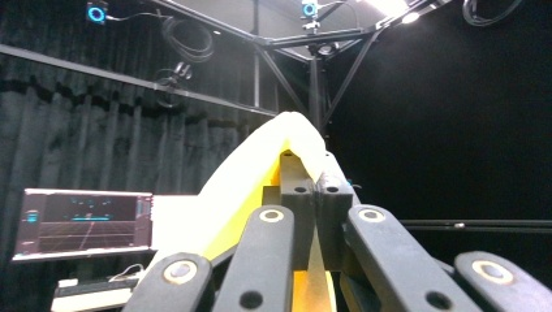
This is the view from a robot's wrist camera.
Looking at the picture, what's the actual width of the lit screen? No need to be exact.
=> 0.3 m.
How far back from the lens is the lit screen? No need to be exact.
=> 1.5 m.
